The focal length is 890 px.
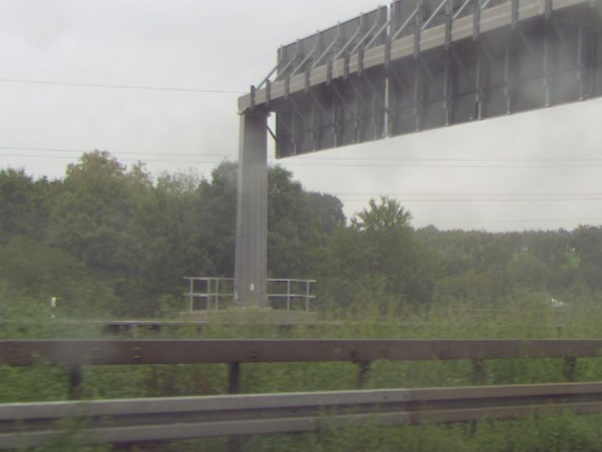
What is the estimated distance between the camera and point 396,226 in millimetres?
59170

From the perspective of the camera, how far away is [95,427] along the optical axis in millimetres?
6258

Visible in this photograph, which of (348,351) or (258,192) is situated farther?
(258,192)

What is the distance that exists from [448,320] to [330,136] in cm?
1839

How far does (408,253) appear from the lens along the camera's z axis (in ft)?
200

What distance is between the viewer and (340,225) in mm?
61048

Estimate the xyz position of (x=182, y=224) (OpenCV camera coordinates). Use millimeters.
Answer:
(-6475, -83, 48913)

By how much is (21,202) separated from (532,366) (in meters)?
55.1

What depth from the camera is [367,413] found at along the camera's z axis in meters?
7.43

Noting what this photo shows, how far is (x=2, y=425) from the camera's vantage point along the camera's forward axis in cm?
599

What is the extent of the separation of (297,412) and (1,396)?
2.32 metres

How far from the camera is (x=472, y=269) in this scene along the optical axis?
10.4 m

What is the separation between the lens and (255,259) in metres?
32.1

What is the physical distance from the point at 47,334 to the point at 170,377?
5.04 feet

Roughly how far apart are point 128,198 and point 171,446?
4575 cm

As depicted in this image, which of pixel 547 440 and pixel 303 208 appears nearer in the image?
pixel 547 440

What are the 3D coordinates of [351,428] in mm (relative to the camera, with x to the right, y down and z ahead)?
(417, 1604, 7299)

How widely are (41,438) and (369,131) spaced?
2208 centimetres

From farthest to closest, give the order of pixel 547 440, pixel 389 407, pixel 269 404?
pixel 547 440, pixel 389 407, pixel 269 404

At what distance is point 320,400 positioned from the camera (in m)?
7.33

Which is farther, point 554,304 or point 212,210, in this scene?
point 212,210

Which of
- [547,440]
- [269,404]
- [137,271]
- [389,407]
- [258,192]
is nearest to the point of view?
[269,404]

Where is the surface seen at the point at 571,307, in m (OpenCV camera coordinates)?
(3.07, 0.90, 10.20)
